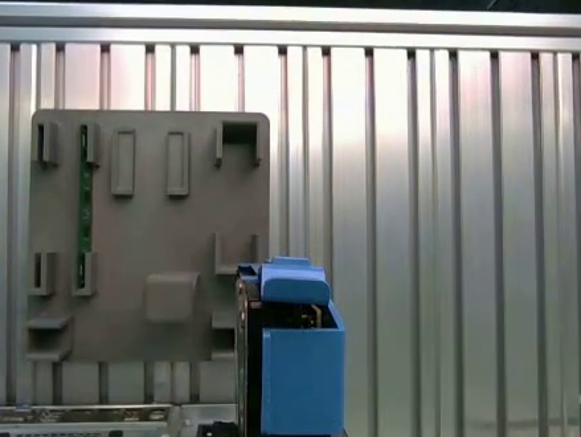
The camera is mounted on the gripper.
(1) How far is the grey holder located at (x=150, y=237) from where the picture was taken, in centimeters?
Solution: 44.2cm.
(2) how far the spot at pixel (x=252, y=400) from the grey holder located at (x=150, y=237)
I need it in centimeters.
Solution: 33.7cm.
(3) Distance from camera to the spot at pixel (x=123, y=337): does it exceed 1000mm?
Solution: No.
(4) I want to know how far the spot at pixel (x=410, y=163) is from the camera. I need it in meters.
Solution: 0.487m.
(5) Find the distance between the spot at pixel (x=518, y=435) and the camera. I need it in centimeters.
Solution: 49.1cm.
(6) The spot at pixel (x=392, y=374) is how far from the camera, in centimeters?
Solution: 47.6cm.
